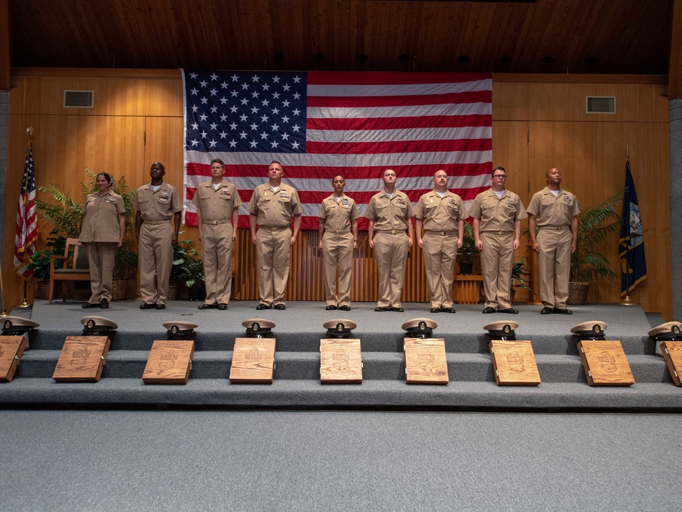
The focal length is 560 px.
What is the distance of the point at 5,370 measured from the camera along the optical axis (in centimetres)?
384

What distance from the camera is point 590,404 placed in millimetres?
3681

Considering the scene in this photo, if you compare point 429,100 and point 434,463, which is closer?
point 434,463

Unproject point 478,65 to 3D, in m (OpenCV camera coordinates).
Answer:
(1.97, -2.73, 8.02)

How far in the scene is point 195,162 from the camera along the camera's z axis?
7639mm

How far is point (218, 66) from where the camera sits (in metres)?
7.97

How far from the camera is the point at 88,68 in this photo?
25.7 feet

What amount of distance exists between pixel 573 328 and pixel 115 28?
22.6 ft

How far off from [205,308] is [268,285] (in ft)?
2.40

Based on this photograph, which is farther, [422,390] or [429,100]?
[429,100]

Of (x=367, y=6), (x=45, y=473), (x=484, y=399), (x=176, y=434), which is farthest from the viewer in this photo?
(x=367, y=6)

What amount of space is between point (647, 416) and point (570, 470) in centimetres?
140

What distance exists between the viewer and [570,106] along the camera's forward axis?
7.94 meters

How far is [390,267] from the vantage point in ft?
20.1

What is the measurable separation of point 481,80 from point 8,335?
21.3 ft

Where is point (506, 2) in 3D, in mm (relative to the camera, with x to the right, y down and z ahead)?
(2167, -3312, 7309)

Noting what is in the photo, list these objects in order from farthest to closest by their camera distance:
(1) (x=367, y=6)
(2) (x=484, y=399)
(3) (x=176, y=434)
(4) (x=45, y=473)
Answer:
1. (1) (x=367, y=6)
2. (2) (x=484, y=399)
3. (3) (x=176, y=434)
4. (4) (x=45, y=473)

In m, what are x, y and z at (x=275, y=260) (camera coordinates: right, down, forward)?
(-0.72, 0.05, 6.11)

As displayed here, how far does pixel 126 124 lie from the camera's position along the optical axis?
25.6 ft

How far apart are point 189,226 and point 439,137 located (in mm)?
3667

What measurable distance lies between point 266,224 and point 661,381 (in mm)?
3954

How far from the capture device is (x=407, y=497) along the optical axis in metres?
2.23

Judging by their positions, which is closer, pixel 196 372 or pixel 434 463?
pixel 434 463
